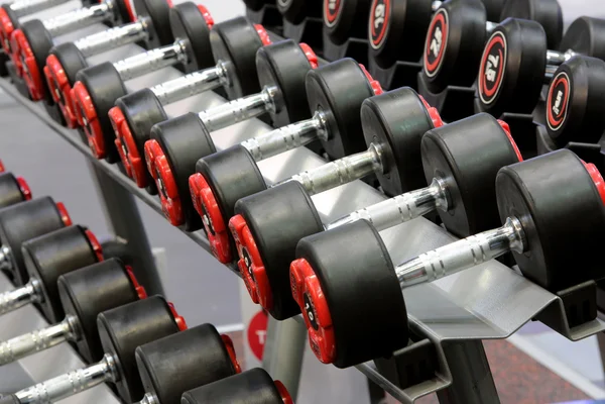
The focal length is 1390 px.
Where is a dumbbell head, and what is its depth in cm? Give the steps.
Location: (96, 299)
Edges: (76, 347), (115, 259)
Apparent size = √((115 - 76)² + (347 - 259)²) = 96 px
Physical size ≈ 11.7 cm
Distance = focal length · physical size / apparent size = 1390 · 11.7 / 96 = 169.4 cm
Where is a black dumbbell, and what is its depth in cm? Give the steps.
Location: (527, 232)
Edges: (304, 314), (603, 199)
Apparent size = √((603 - 304)² + (314 - 199)²) = 320 px
Physical size ≈ 30.4 cm
Distance = focal length · physical size / apparent size = 1390 · 30.4 / 320 = 132.1 cm
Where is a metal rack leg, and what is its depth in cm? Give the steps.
Location: (128, 228)
Edges: (92, 163), (159, 294)
Apparent size = √((159 - 92)² + (294 - 163)²) = 147 px
Physical size ≈ 24.0 cm
Distance = focal length · physical size / apparent size = 1390 · 24.0 / 147 = 226.9 cm
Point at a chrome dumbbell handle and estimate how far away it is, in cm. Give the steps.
Location: (463, 255)
Edges: (397, 278), (523, 232)
Apparent size = √((523 - 397)² + (278 - 232)²) = 134 px
Physical size ≈ 13.0 cm
Distance = focal length · physical size / apparent size = 1390 · 13.0 / 134 = 134.9 cm
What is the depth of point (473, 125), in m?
1.41
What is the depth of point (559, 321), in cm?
134.0
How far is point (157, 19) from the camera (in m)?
1.99
